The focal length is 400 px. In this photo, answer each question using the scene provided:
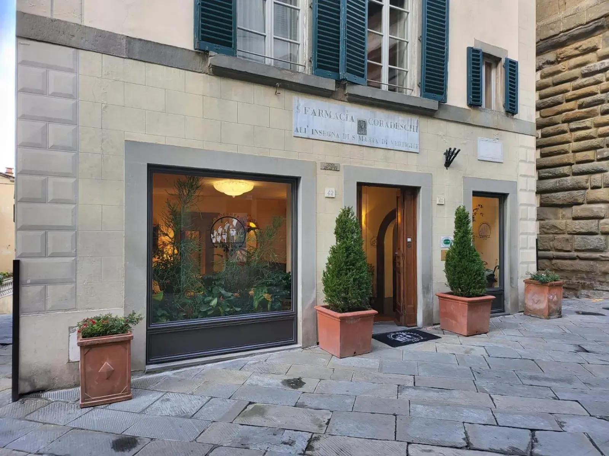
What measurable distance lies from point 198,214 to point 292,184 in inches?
56.4

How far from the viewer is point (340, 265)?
5414 mm

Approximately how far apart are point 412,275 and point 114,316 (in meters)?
4.80

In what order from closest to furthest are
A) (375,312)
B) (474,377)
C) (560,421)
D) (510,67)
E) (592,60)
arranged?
(560,421)
(474,377)
(375,312)
(510,67)
(592,60)

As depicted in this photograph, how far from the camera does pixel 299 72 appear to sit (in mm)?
5789

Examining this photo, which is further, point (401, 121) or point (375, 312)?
point (401, 121)

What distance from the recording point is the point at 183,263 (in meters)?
5.28

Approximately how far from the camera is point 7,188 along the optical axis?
22.6m

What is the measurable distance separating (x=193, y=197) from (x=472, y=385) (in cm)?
404

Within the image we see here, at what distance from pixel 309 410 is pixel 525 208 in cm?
671

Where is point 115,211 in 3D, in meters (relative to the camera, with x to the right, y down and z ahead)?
(-2.19, -0.20, 4.63)

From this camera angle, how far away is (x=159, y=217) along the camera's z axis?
5059mm

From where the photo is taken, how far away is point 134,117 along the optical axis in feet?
15.6

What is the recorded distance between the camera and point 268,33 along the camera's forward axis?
18.9 ft

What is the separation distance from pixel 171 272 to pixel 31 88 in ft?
8.37

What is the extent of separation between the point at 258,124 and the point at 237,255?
6.12 ft

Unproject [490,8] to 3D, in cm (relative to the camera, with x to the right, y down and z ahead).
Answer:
(363, -429, 781)

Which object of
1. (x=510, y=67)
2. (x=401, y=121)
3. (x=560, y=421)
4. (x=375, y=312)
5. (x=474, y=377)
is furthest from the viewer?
(x=510, y=67)

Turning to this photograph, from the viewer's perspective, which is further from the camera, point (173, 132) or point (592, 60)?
point (592, 60)

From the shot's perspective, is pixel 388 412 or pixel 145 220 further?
pixel 145 220

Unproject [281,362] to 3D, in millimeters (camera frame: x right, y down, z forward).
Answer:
(-301, 1733, 5152)

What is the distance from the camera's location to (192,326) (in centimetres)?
511

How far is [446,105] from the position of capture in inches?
284
